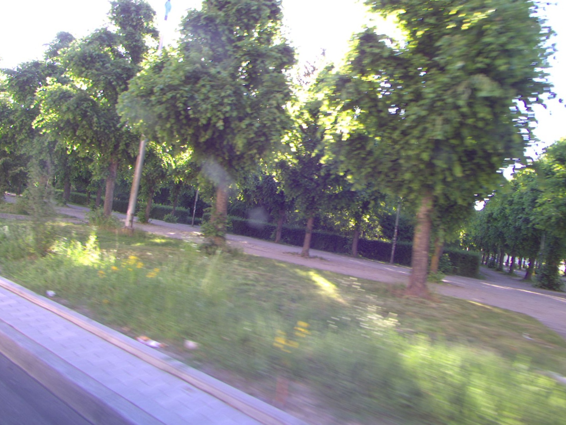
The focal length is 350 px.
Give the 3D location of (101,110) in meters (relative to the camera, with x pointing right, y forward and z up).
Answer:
(-7.31, 14.58, 3.97)

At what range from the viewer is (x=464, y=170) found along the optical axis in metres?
8.26

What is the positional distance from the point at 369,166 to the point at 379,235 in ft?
70.8

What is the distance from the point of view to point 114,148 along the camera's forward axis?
15812 millimetres

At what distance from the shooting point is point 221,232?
11770mm

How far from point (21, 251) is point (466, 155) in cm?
950

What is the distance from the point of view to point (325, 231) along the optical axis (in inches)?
1303

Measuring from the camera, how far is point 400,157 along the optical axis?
851cm

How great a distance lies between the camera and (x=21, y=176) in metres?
24.4

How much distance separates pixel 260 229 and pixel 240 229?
2.55 m

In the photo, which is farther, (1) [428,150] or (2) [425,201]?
(2) [425,201]

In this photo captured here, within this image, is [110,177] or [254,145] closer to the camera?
[254,145]

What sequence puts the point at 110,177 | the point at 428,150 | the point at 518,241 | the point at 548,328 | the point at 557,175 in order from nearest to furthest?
the point at 428,150
the point at 548,328
the point at 110,177
the point at 557,175
the point at 518,241

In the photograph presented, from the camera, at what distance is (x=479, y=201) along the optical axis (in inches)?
524

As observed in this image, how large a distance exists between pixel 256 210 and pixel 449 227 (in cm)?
2604

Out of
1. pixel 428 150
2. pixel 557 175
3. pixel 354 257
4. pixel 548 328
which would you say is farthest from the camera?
pixel 354 257

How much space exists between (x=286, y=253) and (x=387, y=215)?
1432 cm

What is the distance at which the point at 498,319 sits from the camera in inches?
275

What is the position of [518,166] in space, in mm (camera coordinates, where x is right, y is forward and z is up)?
(5456, 7872, 1028)

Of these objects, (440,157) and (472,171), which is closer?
(440,157)

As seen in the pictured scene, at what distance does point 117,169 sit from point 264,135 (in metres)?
9.56

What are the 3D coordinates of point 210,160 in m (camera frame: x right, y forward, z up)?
(-2.38, 11.62, 1.62)

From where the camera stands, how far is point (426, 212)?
8.27 m
